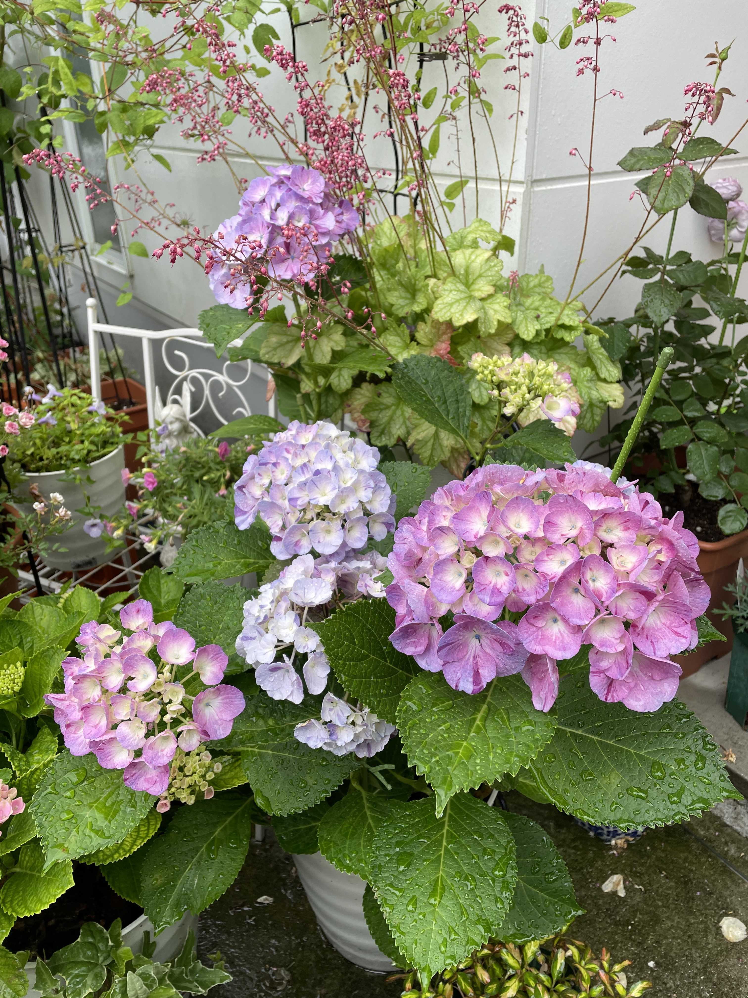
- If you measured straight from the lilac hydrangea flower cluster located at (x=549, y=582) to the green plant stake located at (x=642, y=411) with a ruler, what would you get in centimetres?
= 11.4
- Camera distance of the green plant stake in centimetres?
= 59.4
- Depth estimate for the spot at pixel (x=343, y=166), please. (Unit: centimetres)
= 90.2
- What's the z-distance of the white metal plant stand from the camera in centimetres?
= 150.6
